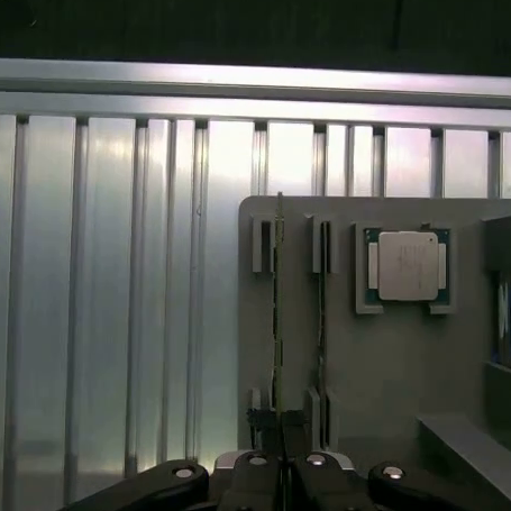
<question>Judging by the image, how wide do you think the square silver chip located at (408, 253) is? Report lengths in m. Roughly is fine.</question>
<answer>0.04 meters</answer>
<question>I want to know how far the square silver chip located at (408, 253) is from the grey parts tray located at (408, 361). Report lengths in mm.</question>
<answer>71 millimeters</answer>
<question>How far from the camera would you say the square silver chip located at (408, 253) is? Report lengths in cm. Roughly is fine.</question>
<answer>27 centimeters</answer>
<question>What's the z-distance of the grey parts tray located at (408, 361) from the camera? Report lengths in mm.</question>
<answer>286 millimeters</answer>
